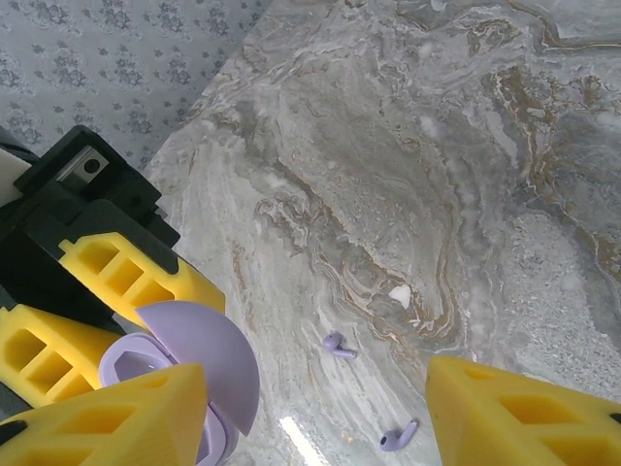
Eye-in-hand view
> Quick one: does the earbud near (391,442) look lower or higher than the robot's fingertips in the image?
Lower.
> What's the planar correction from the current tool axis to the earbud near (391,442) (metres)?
0.060 m to the right / 0.193 m down.
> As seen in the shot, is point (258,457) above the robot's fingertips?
No.
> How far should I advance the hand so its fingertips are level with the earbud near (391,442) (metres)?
0.121 m.
